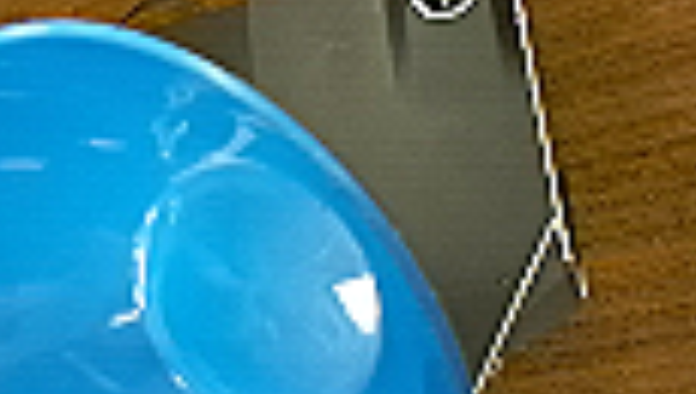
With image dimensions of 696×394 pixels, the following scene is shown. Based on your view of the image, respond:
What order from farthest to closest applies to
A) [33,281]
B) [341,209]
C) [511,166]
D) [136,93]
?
[511,166]
[33,281]
[136,93]
[341,209]

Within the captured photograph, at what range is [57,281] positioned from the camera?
172 mm

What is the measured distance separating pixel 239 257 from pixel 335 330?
38 mm

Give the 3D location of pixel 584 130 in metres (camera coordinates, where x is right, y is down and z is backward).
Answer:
(0.277, -0.078, -0.639)

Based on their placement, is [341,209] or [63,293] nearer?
[341,209]

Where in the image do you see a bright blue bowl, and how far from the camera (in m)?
[154,281], 0.184 m

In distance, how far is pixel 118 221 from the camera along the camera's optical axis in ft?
0.580

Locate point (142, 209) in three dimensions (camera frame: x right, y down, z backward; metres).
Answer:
(-0.066, 0.004, -0.177)

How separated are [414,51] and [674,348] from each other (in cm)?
45.0

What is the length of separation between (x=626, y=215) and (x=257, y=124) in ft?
1.959

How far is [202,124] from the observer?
0.144 metres

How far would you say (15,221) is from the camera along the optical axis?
16.2cm

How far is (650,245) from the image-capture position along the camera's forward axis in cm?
61.5

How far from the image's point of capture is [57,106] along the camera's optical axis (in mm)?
141

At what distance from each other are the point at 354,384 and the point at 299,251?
0.043 metres

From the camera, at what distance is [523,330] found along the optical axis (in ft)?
1.443

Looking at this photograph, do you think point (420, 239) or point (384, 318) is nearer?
point (384, 318)

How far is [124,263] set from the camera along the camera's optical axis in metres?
0.183
